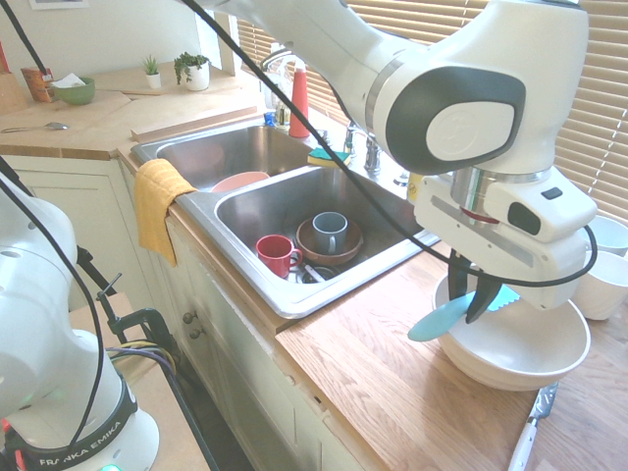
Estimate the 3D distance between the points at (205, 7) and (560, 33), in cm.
25.1
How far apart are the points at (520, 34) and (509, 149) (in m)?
0.08
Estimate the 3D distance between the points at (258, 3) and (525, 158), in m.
0.25
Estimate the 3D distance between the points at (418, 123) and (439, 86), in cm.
2.7
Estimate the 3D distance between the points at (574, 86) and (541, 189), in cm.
8.5
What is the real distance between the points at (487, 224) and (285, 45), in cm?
26.5
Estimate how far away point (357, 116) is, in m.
0.36
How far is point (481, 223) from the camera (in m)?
0.41
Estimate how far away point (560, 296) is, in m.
0.35
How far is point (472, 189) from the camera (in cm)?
36.4
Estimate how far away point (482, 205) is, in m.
0.36
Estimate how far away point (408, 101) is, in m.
0.28
